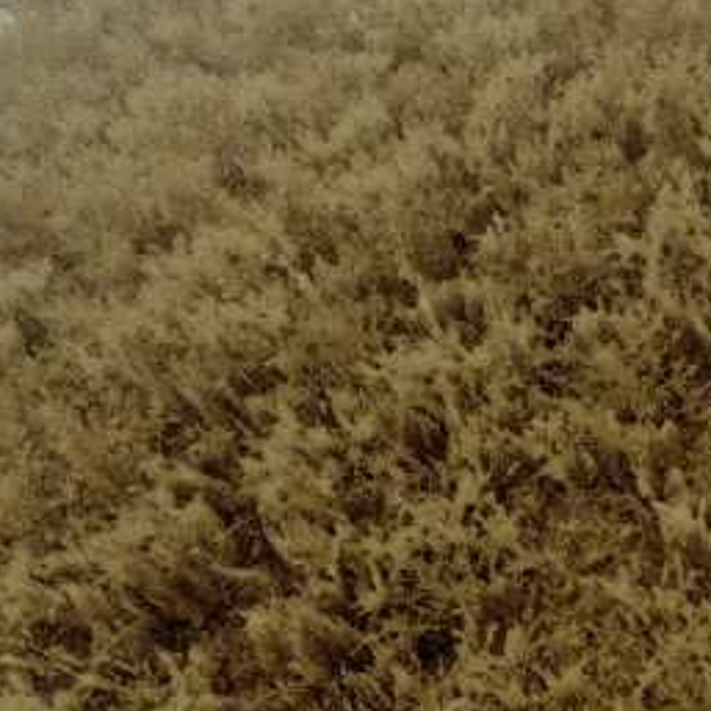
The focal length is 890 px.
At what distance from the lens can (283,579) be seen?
394 cm

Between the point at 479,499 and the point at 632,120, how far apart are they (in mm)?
2673

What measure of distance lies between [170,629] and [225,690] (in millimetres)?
530

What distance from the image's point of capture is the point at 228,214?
18.9 feet

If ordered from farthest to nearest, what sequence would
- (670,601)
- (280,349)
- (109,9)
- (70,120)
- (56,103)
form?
1. (109,9)
2. (56,103)
3. (70,120)
4. (280,349)
5. (670,601)

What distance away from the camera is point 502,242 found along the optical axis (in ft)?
14.8

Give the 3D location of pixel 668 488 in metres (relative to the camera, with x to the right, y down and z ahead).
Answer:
(1.19, 0.51, 3.18)

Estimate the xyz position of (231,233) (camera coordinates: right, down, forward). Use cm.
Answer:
(-59, -63, 490)

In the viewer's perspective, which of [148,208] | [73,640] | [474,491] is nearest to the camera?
[474,491]

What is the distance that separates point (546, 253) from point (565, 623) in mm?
1691

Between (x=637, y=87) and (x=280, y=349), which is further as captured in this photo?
(x=637, y=87)

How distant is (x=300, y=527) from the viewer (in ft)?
12.2

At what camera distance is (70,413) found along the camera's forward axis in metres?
4.29

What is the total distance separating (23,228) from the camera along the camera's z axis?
22.1 ft

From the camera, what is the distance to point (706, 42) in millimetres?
4858

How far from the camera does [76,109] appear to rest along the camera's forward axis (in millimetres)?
7447

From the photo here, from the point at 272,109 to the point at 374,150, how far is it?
3.41 ft

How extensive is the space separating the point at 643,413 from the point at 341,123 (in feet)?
10.00

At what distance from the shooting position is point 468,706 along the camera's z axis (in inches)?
98.5

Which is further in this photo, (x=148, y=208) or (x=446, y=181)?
(x=148, y=208)

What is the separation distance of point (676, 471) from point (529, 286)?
129cm

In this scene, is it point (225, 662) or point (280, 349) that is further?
point (280, 349)

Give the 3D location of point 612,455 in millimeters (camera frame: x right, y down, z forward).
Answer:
(1039, 401, 3405)
